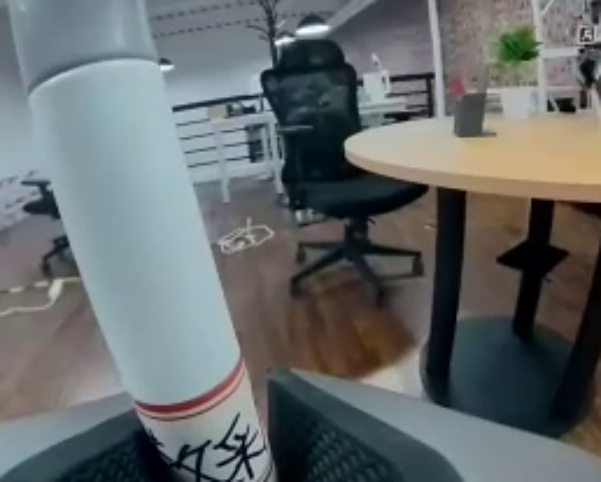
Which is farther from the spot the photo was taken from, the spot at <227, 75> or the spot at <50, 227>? The spot at <227, 75>
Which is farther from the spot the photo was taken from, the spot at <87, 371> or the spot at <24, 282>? The spot at <24, 282>
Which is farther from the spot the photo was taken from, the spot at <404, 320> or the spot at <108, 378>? The spot at <404, 320>
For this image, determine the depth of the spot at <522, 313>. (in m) Around 1.37 meters
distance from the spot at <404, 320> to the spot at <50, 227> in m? Around 3.85 meters
